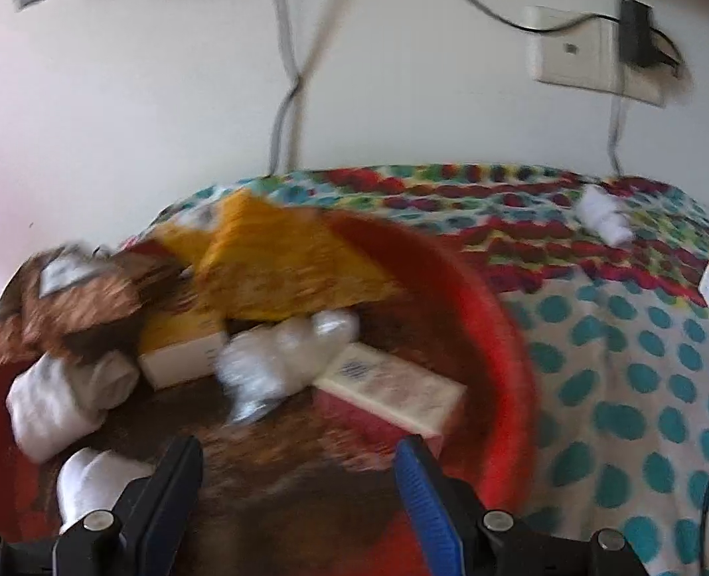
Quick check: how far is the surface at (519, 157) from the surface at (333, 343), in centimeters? Estimated: 34.7 centimeters.
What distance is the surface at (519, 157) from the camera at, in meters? It's 0.421 meters away.
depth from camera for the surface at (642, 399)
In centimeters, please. 18.8 centimeters, roughly.
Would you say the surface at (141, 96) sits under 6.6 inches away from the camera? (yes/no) no
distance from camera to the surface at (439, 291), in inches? 9.9 inches or so.
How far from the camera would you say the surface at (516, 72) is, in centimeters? 36.5 centimeters, roughly.
